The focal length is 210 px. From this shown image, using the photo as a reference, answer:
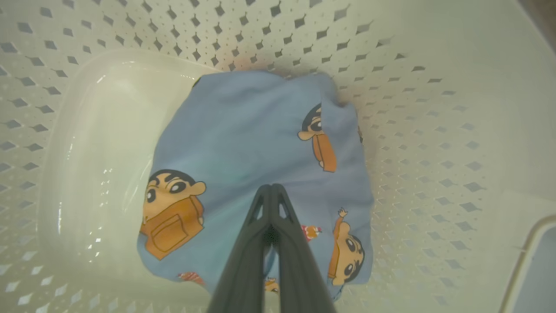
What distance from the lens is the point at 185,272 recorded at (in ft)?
0.382

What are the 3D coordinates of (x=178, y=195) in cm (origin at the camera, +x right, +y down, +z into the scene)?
(-5.3, 1.5, 11.4)

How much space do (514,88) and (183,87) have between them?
19.7cm

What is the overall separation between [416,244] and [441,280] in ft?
0.076

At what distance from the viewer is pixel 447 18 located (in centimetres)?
8.1

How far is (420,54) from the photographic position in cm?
9.9

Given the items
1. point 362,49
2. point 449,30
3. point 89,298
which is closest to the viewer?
point 449,30

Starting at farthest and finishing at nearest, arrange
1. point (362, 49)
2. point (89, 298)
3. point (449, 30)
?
point (89, 298)
point (362, 49)
point (449, 30)

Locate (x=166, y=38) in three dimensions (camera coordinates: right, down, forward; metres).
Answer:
(-0.070, -0.082, 0.131)

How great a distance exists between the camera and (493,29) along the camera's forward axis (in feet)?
0.258

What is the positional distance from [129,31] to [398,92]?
16.7 cm

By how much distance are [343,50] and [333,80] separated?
25mm

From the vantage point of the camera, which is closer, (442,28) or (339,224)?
(442,28)

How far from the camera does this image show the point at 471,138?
113 mm

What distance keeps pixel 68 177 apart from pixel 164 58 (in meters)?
0.110

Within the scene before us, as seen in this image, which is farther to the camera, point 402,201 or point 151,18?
point 402,201

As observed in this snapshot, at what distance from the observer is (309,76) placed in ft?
0.424

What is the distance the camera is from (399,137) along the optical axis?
0.142 metres

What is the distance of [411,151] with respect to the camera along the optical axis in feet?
0.460

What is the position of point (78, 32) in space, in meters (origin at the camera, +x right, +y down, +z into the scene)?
(-0.118, -0.081, 0.118)

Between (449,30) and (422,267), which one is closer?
(449,30)

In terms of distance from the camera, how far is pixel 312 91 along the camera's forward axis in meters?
0.127

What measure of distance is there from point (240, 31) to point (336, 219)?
0.120m
